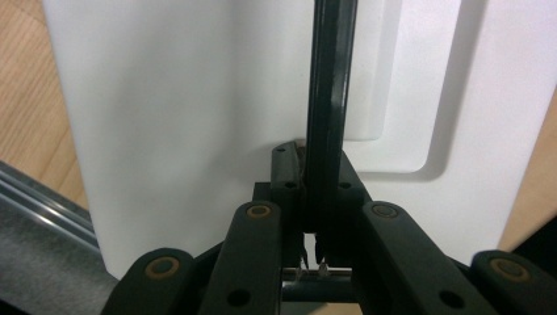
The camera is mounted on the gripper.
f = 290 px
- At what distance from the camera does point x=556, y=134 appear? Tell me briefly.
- Somewhere near 15.4 centimeters.
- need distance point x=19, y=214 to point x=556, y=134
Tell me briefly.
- My estimate is 115.4 centimeters.
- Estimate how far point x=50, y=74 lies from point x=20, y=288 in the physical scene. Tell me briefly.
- Close to 115.9 centimeters.
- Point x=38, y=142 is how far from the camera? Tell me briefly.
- That's 14.9 centimeters.
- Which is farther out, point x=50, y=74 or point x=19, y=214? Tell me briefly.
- Point x=19, y=214 lies farther out.
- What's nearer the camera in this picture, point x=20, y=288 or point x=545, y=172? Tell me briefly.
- That's point x=545, y=172.
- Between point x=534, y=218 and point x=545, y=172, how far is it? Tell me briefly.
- Roughly 3.0 centimeters in a straight line.
